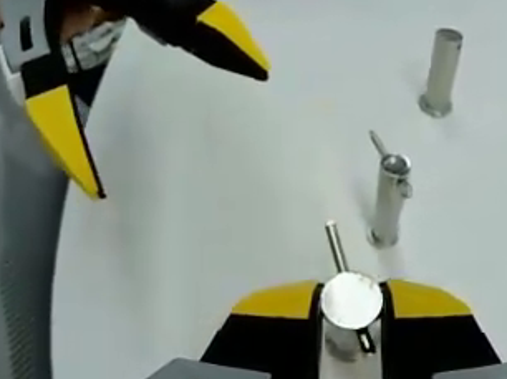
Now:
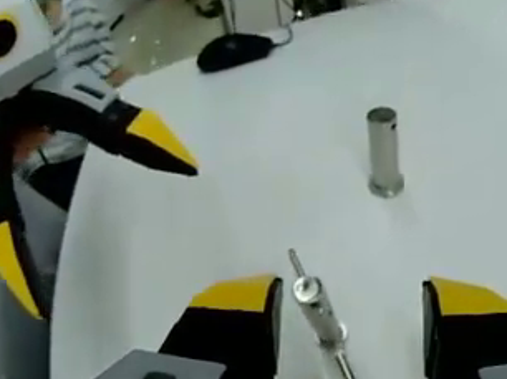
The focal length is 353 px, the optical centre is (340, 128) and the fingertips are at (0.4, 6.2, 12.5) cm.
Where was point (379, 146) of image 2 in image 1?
[441, 62]
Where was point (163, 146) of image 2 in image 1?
[235, 42]
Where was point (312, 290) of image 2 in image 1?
[396, 166]
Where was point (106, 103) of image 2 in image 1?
out of view
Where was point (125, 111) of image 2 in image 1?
out of view
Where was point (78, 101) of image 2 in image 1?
out of view
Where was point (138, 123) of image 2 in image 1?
[210, 13]
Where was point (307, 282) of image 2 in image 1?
[390, 158]
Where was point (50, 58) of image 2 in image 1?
out of view
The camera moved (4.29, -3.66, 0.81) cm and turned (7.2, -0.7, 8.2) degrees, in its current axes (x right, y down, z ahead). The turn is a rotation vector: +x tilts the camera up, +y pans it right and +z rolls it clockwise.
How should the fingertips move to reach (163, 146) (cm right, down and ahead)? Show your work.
Same point in image 1: (235, 42)
Lens distortion: too large to triangulate
Estimated depth ≈ 17.3 cm
Right of the camera ≈ -9.6 cm
Down from the camera ≈ 1.0 cm
Offset = (right, down, depth) - fingertips = (-9.6, 1.0, 17.3) - (0.4, 6.2, 12.5) = (-10.0, -5.2, 4.8) cm
Between the fingers? no
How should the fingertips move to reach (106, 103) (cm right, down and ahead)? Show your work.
Same point in image 1: out of view, so can't triangulate
Estimated depth ≈ 18.0 cm
Right of the camera ≈ -14.2 cm
Down from the camera ≈ -1.5 cm
Offset = (right, down, depth) - fingertips = (-14.2, -1.5, 18.0) - (0.4, 6.2, 12.5) = (-14.6, -7.7, 5.5) cm
Between the fingers? no
